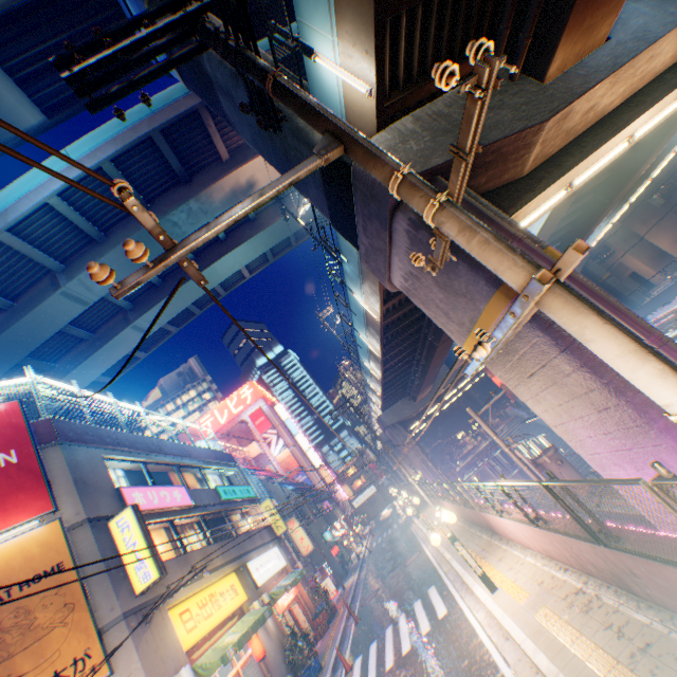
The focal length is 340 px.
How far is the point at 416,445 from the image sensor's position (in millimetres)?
35469

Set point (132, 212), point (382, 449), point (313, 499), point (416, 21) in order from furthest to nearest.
point (382, 449), point (313, 499), point (416, 21), point (132, 212)

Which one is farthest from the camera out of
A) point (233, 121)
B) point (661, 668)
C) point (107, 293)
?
point (107, 293)

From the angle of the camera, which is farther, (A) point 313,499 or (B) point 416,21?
(A) point 313,499

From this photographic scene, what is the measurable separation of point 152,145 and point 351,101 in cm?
1667

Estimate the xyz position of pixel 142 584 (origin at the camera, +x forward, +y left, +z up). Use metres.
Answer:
(10.39, 6.02, -7.55)

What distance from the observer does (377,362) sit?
2231 cm

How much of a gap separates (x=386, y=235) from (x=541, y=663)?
8.80 metres

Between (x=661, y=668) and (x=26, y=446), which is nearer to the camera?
(x=661, y=668)

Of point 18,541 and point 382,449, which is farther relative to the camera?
point 382,449

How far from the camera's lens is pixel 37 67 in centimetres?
1489

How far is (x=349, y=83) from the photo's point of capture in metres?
6.87

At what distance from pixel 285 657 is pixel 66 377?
22587 mm

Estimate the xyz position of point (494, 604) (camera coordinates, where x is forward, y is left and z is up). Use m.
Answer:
(8.60, -3.96, -6.76)

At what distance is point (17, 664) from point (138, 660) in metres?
2.61

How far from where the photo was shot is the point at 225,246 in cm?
2586

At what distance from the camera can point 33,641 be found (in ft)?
27.2

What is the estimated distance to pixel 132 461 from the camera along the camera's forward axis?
15.2 m

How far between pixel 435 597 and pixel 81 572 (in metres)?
11.5

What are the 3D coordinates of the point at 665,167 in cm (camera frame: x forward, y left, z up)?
(3784, -3660, 1910)

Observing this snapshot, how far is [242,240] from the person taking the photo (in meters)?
25.9

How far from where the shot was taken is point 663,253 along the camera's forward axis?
46531 millimetres

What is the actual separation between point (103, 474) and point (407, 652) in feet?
39.3
